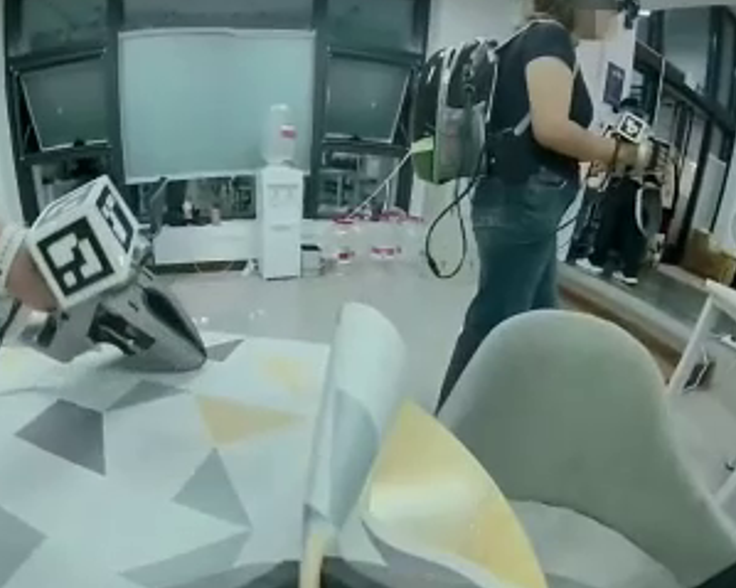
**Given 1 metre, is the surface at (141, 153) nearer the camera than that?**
no

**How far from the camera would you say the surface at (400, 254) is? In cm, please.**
334.4 centimetres

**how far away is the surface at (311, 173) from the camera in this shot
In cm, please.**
338.2 centimetres

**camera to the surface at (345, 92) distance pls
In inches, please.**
128.8 inches

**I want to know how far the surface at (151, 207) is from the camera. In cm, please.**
231.9 centimetres

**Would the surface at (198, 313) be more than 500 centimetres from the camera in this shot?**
no

